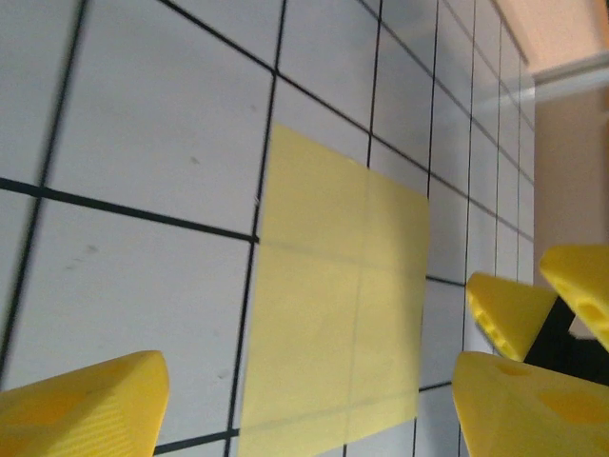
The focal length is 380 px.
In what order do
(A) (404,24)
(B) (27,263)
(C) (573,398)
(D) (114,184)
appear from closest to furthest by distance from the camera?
(C) (573,398)
(B) (27,263)
(D) (114,184)
(A) (404,24)

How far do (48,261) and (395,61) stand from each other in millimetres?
298

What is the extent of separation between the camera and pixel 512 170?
0.563 m

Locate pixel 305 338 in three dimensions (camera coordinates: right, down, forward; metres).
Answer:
(0.002, 0.066, 0.231)

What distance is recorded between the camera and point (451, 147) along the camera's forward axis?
401mm

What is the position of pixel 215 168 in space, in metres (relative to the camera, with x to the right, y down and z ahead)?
(-0.044, -0.031, 0.189)

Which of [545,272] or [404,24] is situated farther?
[404,24]

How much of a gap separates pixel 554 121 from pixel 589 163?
10.6cm

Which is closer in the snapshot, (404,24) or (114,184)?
(114,184)

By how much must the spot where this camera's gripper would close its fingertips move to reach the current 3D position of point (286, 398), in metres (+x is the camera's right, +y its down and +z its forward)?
(-0.011, 0.063, 0.124)

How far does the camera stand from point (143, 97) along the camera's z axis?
0.164m

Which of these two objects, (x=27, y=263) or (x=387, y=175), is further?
(x=387, y=175)

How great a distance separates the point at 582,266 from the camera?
164mm

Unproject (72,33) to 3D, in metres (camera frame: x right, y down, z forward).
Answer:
(-0.089, -0.077, 0.145)

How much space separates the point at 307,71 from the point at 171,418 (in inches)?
8.25

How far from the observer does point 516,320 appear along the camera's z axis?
0.816ft

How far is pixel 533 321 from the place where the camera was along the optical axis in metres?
0.248

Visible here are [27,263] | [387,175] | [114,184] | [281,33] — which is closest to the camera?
[27,263]

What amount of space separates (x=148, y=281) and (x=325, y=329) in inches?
4.84

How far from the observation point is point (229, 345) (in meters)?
0.191

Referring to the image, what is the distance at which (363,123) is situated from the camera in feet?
0.933

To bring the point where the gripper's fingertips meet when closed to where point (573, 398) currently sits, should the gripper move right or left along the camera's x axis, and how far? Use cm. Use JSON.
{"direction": "right", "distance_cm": 5.0}

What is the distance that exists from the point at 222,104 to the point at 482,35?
44.6 centimetres

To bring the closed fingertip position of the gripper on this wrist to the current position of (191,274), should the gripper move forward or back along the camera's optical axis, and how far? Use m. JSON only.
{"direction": "forward", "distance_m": 0.084}

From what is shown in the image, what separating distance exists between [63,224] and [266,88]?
0.130 metres

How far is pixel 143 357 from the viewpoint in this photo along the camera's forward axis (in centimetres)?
8.4

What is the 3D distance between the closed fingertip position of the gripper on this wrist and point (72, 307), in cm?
10.1
